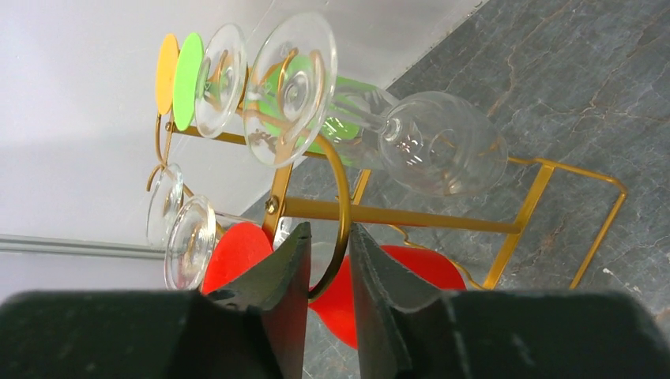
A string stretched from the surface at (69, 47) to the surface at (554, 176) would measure 24.5in.
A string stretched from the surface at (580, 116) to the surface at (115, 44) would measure 22.8in.
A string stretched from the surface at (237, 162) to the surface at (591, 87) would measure 23.6in.
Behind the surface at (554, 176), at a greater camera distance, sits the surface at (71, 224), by 16.3in.
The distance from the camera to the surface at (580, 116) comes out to 14.4in.
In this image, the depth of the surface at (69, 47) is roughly 17.6in.
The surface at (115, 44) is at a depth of 17.9in.
